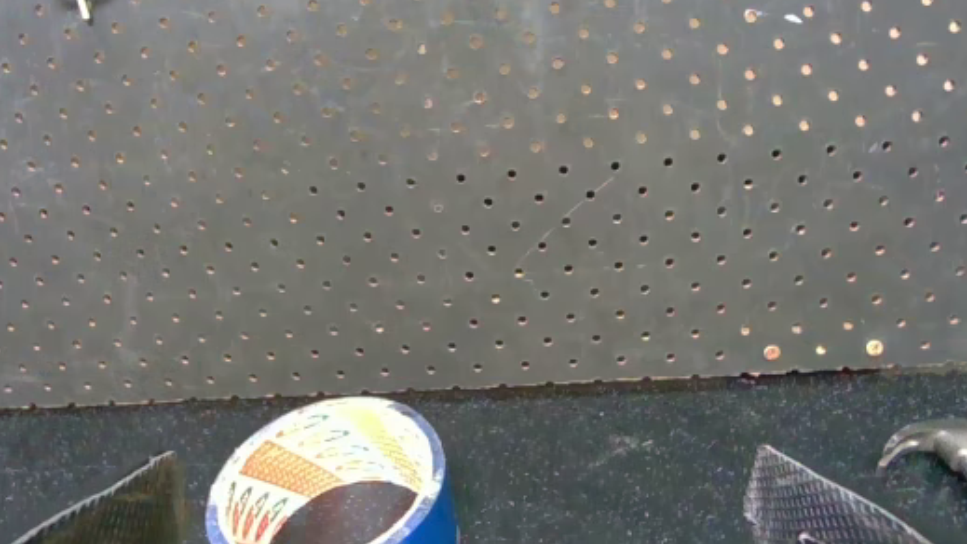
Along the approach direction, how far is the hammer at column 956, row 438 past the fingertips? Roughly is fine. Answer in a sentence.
In the pointing direction, the distance still to close between the jaws and the hammer at column 956, row 438 is 13cm.
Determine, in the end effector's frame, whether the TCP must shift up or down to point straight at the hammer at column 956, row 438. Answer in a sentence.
In the tool frame, the vertical direction toward the hammer at column 956, row 438 is down.
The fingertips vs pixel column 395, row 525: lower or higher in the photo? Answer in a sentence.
The fingertips are higher in the photo.
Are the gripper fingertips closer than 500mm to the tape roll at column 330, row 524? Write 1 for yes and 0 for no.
1
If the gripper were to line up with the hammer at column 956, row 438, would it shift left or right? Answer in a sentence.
With respect to the fingers, the hammer at column 956, row 438 is located on the right.
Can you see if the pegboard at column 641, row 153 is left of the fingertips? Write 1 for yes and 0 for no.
0
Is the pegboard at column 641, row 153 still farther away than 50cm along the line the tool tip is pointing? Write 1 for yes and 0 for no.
0
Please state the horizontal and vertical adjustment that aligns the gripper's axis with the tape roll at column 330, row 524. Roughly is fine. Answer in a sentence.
In gripper coordinates, pointing the fingers straight at the tape roll at column 330, row 524 calls for a shift of 6cm to the left and 16cm down.
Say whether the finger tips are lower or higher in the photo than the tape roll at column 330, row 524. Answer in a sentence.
The finger tips are higher in the photo.
